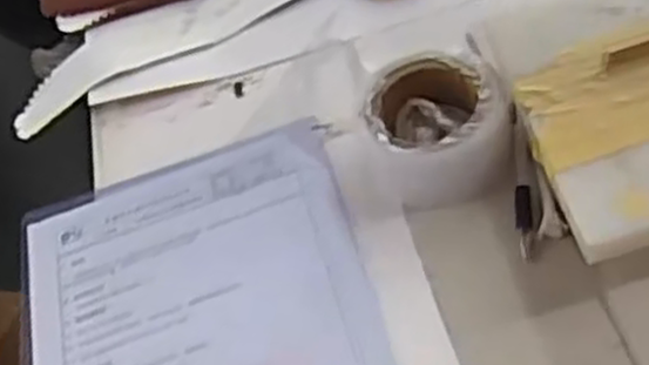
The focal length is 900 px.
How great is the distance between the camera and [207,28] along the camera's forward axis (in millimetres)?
739

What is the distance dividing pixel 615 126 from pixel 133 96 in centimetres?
36.9

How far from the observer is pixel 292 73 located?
696mm

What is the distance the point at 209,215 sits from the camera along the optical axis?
24.83 inches

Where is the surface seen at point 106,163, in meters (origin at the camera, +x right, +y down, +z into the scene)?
(-0.155, -0.014, 0.674)

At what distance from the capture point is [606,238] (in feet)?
1.564

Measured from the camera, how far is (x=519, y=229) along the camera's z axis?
22.17 inches

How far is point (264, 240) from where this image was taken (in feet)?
1.997

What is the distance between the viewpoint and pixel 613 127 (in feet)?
1.692

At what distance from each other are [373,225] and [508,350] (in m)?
0.128

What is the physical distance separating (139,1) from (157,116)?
0.118 metres

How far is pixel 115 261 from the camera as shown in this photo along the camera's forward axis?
628mm

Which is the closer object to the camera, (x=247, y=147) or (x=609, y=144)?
(x=609, y=144)

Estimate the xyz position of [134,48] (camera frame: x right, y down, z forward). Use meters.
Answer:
(-0.148, -0.106, 0.729)

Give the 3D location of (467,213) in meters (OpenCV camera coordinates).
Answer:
(0.093, 0.020, 0.578)

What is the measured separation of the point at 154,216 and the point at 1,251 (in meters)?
1.413

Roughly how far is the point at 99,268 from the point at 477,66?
0.285 meters

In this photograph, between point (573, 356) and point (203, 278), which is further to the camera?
point (203, 278)

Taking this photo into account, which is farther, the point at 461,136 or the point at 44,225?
the point at 44,225

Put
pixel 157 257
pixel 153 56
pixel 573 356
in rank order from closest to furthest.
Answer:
pixel 573 356 → pixel 157 257 → pixel 153 56

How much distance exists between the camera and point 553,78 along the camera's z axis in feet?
1.793

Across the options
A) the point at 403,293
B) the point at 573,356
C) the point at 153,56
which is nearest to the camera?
the point at 573,356

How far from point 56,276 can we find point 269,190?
149 millimetres
